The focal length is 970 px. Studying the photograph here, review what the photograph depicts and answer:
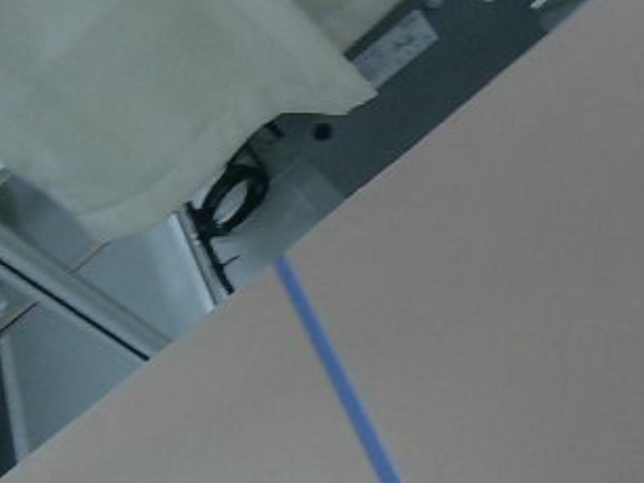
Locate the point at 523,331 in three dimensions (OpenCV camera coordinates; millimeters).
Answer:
(109, 48, 518)

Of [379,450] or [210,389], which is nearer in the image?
[379,450]

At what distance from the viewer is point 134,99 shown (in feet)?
3.968

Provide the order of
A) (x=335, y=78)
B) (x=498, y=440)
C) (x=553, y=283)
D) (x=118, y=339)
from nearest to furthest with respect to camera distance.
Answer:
(x=498, y=440) → (x=553, y=283) → (x=335, y=78) → (x=118, y=339)

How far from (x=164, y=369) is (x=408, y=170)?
21.6 centimetres

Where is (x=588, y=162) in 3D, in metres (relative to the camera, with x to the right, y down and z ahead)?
(0.156, -0.047, 0.561)

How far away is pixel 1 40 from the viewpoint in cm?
113.2

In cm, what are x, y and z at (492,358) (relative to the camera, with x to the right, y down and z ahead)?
(9.2, 6.3, 52.0)

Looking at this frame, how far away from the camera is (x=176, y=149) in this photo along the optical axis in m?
1.262

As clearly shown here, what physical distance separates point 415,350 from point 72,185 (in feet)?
2.526

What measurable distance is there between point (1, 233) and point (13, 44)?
0.858 feet

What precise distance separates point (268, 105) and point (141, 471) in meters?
0.712

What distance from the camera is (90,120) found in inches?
47.27

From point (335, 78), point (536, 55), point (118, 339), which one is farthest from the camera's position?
point (118, 339)

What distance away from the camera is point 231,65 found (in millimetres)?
1233

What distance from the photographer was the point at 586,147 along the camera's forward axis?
0.567 meters

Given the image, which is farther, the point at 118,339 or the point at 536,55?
the point at 118,339

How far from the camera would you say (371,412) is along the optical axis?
0.550m

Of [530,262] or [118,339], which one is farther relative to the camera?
[118,339]

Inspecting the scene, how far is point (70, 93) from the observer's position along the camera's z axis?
1180mm

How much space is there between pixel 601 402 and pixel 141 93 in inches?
33.96

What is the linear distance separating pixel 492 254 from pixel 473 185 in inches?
2.39

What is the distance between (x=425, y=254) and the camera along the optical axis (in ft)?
1.961
